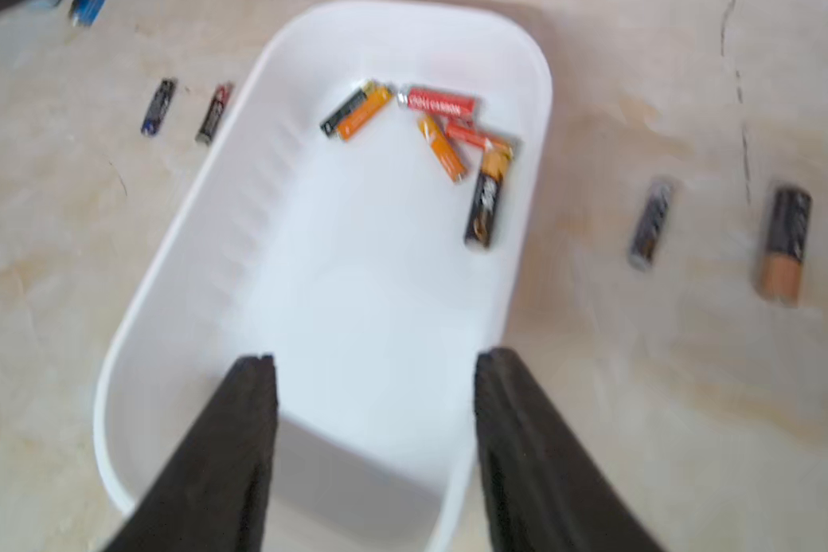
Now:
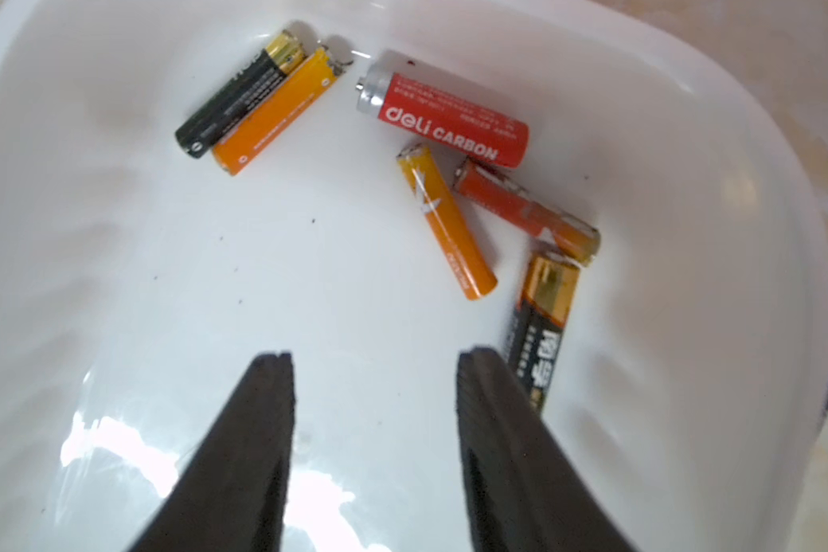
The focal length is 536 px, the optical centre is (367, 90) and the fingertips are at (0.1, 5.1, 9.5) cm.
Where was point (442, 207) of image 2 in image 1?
[437, 140]
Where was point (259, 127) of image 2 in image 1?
[357, 120]
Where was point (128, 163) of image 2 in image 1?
[299, 139]
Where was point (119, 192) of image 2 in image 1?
[294, 152]
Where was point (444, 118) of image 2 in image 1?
[437, 99]
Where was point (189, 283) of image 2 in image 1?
[321, 193]
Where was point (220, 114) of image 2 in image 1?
[340, 116]
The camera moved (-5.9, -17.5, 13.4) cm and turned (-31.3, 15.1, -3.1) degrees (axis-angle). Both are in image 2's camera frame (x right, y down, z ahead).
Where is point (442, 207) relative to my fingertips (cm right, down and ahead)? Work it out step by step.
Match in image 1: (437, 140)
Lens distortion: small
Corrected for the turn = (437, 140) rotated by (31.3, -15.1, 3.1) degrees = (297, -173)
Parallax in y = -173 - 207 = -380 px
Pixels from centre = -173 - 90 = -263 px
Depth = (focal length * move down - pixels from centre * move ahead) / parallax = (536 * (-17.5) - (-263) * 13.4) / (-380) = (-9380 - (-3524.2)) / (-380) = -5855.8 / (-380) = 15.4 cm
Right of the camera ~ 2.1 cm
Down from the camera ~ 3.1 cm
From the fingertips = (right, down, depth) - fingertips = (2.1, 3.1, 15.4) - (0.1, 5.1, 9.5) = (2.0, -2.0, 5.9) cm
Between the fingers? no
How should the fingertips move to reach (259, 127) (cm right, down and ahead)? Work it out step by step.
Match in image 1: (357, 120)
Lens distortion: small
Corrected for the turn = (357, 120) rotated by (31.3, -15.1, 3.1) degrees = (203, -209)
Parallax in y = -209 - 127 = -336 px
Pixels from centre = -209 - 90 = -299 px
Depth = (focal length * move down - pixels from centre * move ahead) / parallax = (536 * (-17.5) - (-299) * 13.4) / (-336) = (-9380 - (-4006.6)) / (-336) = -5373.4 / (-336) = 16.0 cm
Right of the camera = (x - centre x) * depth / focal length = (259 - 367) * 16.0 / 536 = -3.2 cm
Down from the camera = (y - centre y) * depth / focal length = (127 - 90) * 16.0 / 536 = 1.1 cm
From the fingertips = (right, down, depth) - fingertips = (-3.2, 1.1, 16.0) - (0.1, 5.1, 9.5) = (-3.3, -4.0, 6.5) cm
Between the fingers? no
